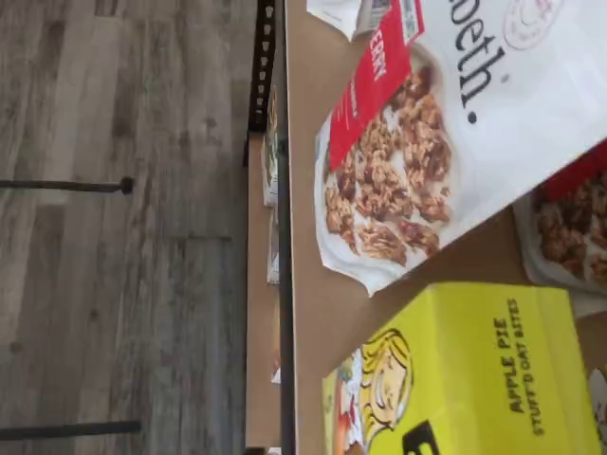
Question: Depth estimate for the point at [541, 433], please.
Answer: The distance between the lens and the point at [541, 433] is 164 millimetres.

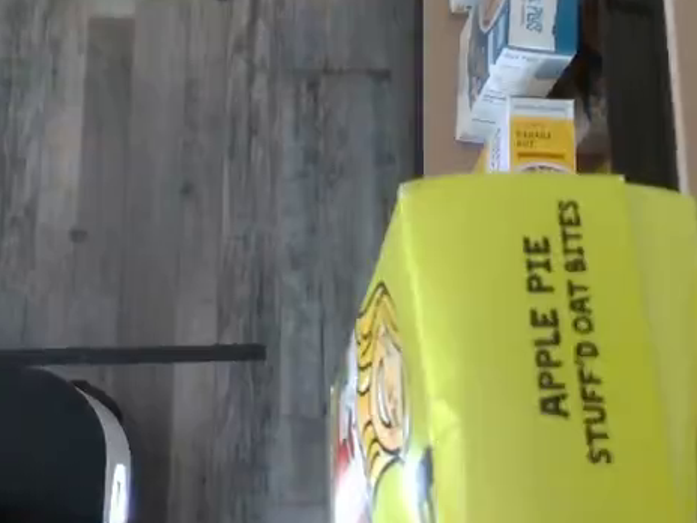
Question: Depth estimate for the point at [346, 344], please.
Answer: The distance between the lens and the point at [346, 344] is 1019 millimetres.

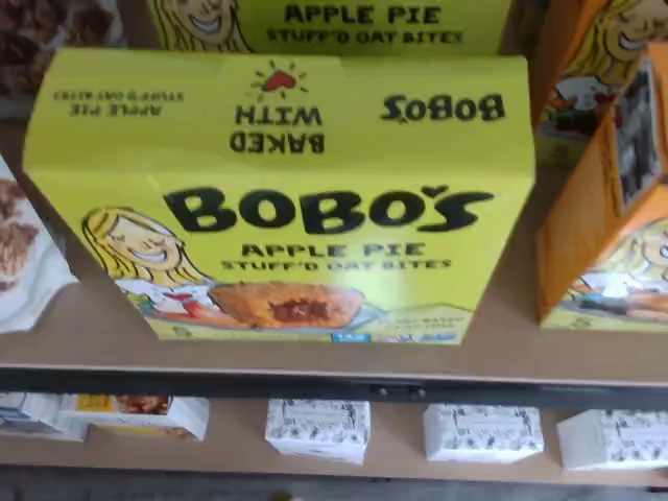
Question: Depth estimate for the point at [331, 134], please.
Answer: The distance between the lens and the point at [331, 134] is 192 millimetres.

